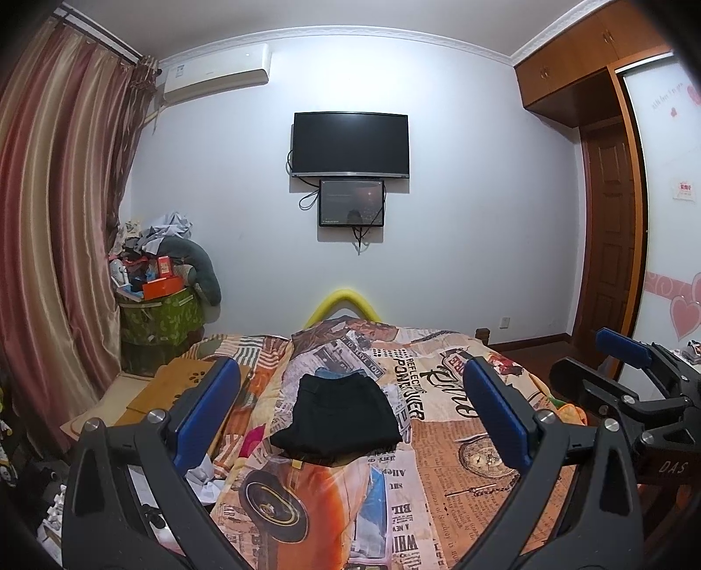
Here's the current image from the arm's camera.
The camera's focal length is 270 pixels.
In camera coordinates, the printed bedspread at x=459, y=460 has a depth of 16.3 inches.
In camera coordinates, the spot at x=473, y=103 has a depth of 60.1 inches.
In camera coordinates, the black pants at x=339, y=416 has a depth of 21.7 inches.
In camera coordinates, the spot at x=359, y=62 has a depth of 55.8 inches.
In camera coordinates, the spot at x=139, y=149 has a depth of 55.5 inches.
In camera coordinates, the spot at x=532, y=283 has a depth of 73.4 inches.
